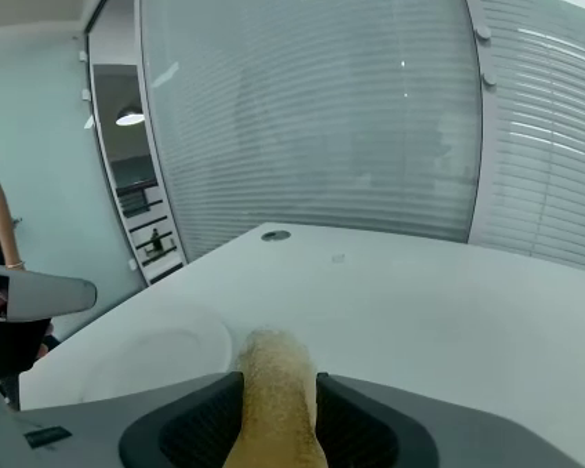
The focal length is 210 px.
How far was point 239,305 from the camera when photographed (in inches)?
9.36

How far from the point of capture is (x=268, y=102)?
1.658 ft

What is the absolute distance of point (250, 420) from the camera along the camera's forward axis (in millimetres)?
75

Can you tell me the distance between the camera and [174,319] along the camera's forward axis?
0.708 ft

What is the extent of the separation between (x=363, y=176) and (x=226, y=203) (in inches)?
17.67

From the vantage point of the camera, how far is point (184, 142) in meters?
0.70

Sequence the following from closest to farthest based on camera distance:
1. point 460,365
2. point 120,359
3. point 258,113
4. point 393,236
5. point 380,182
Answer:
1. point 460,365
2. point 120,359
3. point 393,236
4. point 380,182
5. point 258,113

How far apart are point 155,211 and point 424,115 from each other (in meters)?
2.38

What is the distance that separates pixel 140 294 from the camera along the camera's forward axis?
26.9cm

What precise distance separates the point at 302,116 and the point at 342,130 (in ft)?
0.34

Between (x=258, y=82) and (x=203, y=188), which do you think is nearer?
(x=258, y=82)

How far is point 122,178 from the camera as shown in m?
1.84

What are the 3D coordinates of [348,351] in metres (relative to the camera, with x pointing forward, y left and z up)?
(0.164, -0.051, -0.103)

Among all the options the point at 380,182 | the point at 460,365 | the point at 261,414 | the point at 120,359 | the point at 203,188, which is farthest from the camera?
the point at 203,188

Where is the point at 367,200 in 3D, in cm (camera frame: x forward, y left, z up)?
(47.3, -17.3, 7.9)

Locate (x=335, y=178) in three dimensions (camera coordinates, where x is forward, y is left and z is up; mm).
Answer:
(493, -103, 132)

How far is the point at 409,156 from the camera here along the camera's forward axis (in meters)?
0.40

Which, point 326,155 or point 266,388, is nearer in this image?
point 266,388

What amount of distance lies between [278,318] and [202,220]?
693 millimetres

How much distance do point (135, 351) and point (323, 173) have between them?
0.50 meters

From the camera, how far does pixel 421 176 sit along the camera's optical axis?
39.9cm

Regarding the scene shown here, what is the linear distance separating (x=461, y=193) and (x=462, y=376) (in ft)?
1.23

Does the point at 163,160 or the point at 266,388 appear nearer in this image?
the point at 266,388
